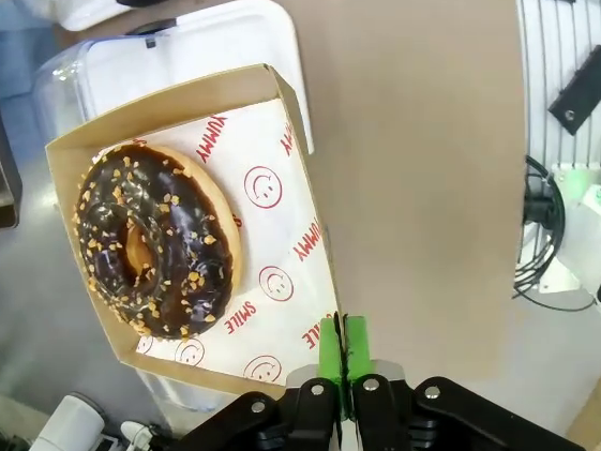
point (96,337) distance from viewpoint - 84 in.
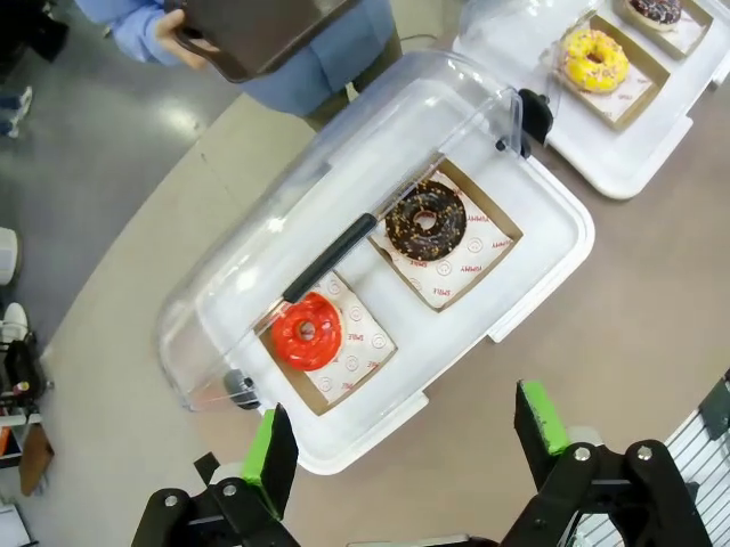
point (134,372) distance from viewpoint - 68 in.
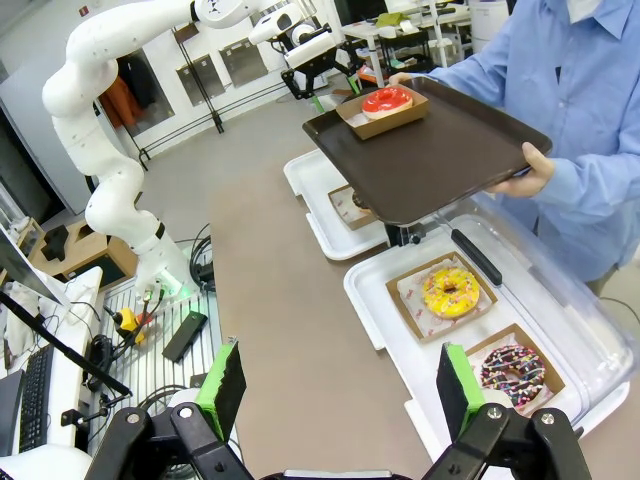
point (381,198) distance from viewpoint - 20 in.
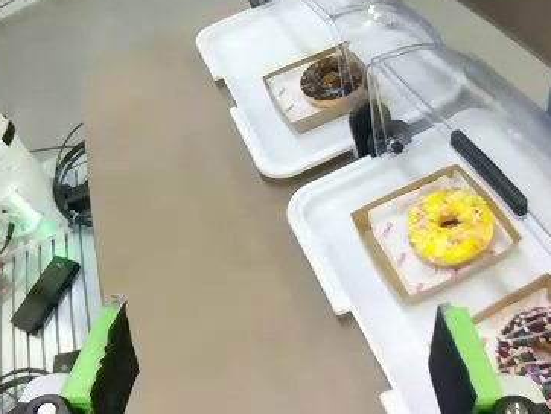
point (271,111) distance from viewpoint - 32 in.
